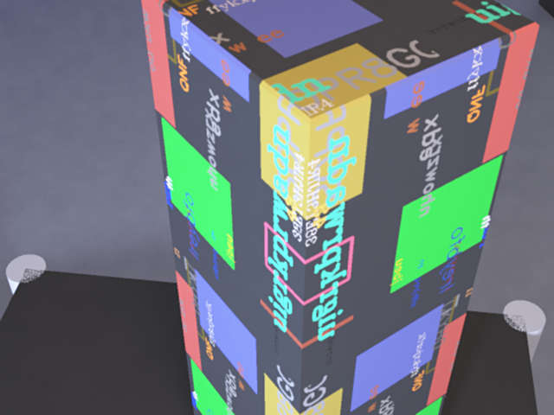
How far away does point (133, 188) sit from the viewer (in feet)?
6.84

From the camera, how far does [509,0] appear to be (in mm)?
2842

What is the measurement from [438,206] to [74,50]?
2.54 m

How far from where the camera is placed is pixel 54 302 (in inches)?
15.19

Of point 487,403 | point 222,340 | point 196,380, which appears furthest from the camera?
point 487,403

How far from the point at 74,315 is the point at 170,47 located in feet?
0.72

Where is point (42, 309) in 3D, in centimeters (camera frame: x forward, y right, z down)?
(38.2, -11.4, 5.0)

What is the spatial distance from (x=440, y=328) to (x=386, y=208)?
0.07 metres

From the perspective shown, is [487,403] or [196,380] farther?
[487,403]

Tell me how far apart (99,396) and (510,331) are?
7.56 inches

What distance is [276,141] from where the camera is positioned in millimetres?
167

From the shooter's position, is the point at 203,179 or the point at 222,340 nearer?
the point at 203,179

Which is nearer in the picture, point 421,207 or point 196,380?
point 421,207

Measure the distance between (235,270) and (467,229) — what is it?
6.5 cm

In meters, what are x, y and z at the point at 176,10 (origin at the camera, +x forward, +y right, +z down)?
(0.184, -0.024, -0.046)

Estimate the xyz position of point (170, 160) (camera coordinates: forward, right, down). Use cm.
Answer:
(22.6, -3.1, -1.4)

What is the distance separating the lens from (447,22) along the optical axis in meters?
0.18

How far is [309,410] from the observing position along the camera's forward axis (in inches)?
8.78

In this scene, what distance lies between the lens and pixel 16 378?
0.35 metres

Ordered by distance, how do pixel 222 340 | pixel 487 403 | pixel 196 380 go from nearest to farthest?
pixel 222 340
pixel 196 380
pixel 487 403

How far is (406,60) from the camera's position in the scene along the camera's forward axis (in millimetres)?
168

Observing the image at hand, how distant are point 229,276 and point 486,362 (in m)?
0.18

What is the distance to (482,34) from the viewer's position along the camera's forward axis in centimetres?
17.6
